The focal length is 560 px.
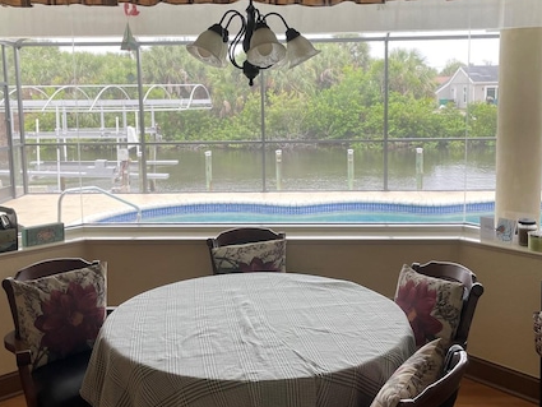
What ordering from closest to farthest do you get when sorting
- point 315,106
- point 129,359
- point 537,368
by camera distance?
point 129,359
point 537,368
point 315,106

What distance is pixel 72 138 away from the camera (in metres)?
3.43

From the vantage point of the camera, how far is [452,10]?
3.03 meters

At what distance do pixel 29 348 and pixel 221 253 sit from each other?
39.8 inches

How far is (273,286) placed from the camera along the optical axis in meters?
2.58

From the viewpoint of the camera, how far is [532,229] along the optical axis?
299 centimetres

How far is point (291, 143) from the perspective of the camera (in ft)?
11.9

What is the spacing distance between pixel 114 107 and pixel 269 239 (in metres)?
1.29

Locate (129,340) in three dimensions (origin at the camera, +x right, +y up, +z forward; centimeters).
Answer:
(-51, -49, 204)

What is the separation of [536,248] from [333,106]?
4.80 ft

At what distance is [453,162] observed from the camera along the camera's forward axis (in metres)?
3.49

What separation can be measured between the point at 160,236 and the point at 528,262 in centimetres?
206

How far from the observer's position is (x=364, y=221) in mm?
3531

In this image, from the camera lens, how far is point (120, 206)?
141 inches

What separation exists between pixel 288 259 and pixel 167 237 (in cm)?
72

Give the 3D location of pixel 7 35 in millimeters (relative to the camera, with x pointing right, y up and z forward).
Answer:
(-1476, 942, 3080)

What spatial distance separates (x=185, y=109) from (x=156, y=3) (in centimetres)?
88

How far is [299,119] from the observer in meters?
3.60

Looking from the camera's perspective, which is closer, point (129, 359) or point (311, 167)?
point (129, 359)

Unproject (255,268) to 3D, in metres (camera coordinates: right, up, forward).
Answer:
(-0.08, -0.35, 3.00)

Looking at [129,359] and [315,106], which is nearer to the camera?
[129,359]

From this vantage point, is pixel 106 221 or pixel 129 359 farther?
pixel 106 221

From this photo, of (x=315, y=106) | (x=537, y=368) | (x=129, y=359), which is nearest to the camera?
(x=129, y=359)
